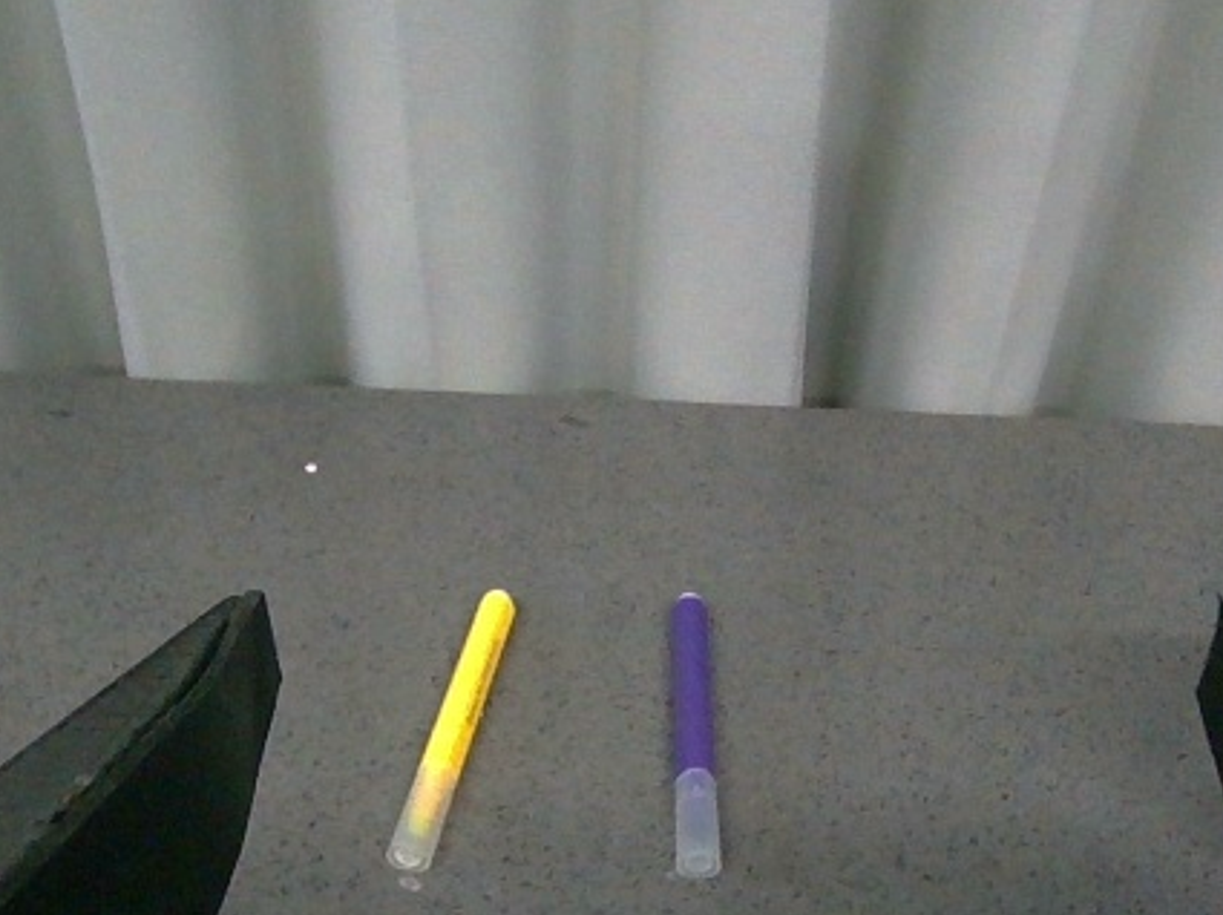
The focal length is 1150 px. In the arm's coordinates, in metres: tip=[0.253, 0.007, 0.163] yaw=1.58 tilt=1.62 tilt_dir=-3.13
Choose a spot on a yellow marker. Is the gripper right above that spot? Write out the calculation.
Yellow marker: at (453, 723)
Going straight down, the gripper lands: below the picture
Offset right in the picture ≈ -0.067 m
Offset up in the picture ≈ 0.251 m
Picture right, in the arm's axes = (cos(yaw), sin(yaw)) = (cos(1.58), sin(1.58)) = (-0.009, 1.000)
Picture up, in the arm's axes = (-sin(yaw), cos(yaw)) = (-1.000, -0.009)
Move = offset right × picture right + offset up × picture up = -0.067 × (-0.009, 1.000) + 0.251 × (-1.000, -0.009) = (-0.250, -0.069) m
New position = tip + move = (0.253, 0.007) + (-0.250, -0.069) = (0.003, -0.062) m
Distance to move = √((-0.250)² + (-0.069)²) = 0.259 m
Lined up (within 0.02 m)? 0.259 ≥ 0.02, so no
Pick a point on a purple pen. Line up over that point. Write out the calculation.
Purple pen: at (692, 729)
Going straight down, the gripper lands: below the picture
Offset right in the picture ≈ 0.024 m
Offset up in the picture ≈ 0.252 m
Picture right, in the arm's axes = (cos(yaw), sin(yaw)) = (cos(1.58), sin(1.58)) = (-0.009, 1.000)
Picture up, in the arm's axes = (-sin(yaw), cos(yaw)) = (-1.000, -0.009)
Move = offset right × picture right + offset up × picture up = 0.024 × (-0.009, 1.000) + 0.252 × (-1.000, -0.009) = (-0.252, 0.022) m
New position = tip + move = (0.253, 0.007) + (-0.252, 0.022) = (0.001, 0.029) m
Distance to move = √((-0.252)² + 0.022²) = 0.253 m
Already lined up (within 0.02 m)? 0.253 ≥ 0.02, so no
